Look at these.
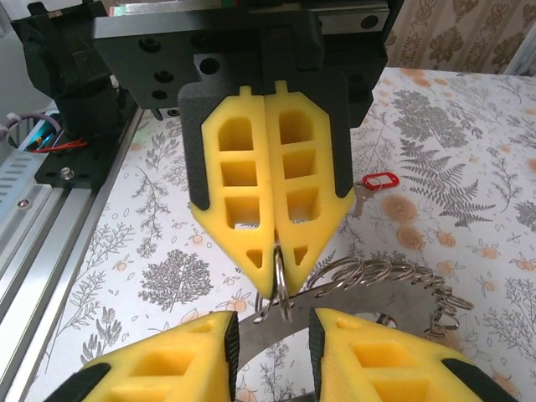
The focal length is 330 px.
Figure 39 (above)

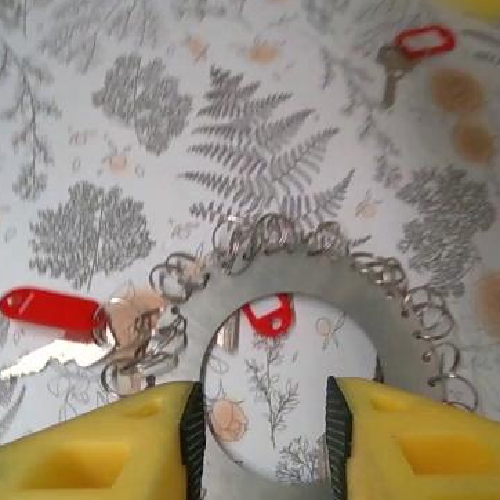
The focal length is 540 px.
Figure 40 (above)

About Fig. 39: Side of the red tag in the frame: right.
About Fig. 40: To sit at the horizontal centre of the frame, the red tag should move right.
